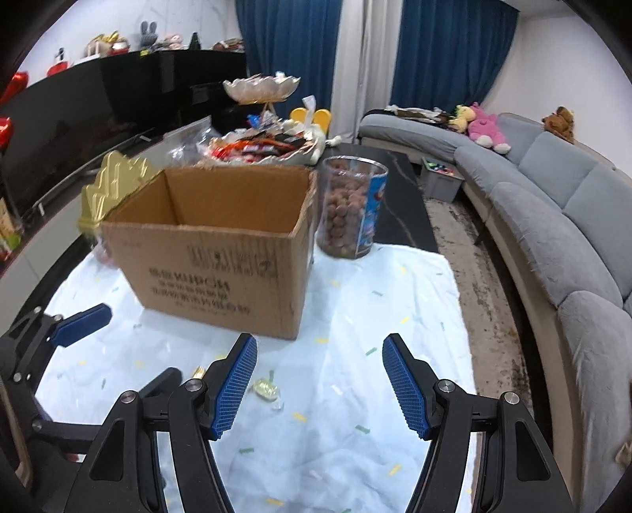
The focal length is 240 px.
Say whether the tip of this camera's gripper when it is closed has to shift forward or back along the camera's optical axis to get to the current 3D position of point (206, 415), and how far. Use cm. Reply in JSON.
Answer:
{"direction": "back", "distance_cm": 6.4}

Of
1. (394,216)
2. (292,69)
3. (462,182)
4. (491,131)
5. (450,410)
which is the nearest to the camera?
(450,410)

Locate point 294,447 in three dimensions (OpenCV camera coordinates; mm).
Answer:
(-24, 169, 189)

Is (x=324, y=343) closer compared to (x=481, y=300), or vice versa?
(x=324, y=343)

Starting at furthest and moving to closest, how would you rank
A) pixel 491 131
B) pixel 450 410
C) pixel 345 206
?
pixel 491 131
pixel 345 206
pixel 450 410

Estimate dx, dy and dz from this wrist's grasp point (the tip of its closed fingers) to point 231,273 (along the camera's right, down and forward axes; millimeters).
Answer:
(-78, -35, 74)

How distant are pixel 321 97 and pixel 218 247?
2.503 meters

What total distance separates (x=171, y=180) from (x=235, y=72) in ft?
8.582

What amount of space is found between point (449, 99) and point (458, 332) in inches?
103.44

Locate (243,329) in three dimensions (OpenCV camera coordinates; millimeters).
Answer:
(-90, 68, 273)

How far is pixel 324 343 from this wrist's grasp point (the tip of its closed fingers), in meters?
0.157

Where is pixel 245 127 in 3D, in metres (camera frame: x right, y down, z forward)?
(-0.683, -1.325, 1.881)

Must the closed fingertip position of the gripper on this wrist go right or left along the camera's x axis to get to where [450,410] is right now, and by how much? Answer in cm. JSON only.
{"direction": "right", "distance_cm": 4.2}

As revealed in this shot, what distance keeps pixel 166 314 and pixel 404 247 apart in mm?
400

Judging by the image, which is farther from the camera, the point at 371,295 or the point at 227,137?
the point at 227,137

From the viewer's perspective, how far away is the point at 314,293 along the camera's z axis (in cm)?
33.3

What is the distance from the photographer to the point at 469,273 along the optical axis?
98.2 centimetres

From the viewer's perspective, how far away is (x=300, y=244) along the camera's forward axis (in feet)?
0.668

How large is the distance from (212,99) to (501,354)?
90.48 inches

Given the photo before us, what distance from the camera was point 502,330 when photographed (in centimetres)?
75.5

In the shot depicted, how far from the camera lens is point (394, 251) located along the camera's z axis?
1.315ft

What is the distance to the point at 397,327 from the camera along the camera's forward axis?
0.298 meters

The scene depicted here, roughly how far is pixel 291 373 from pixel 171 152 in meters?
0.568

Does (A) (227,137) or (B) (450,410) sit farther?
(A) (227,137)

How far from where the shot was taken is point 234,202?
316 millimetres

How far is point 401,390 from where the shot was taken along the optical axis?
90 millimetres

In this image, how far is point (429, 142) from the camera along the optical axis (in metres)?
1.473
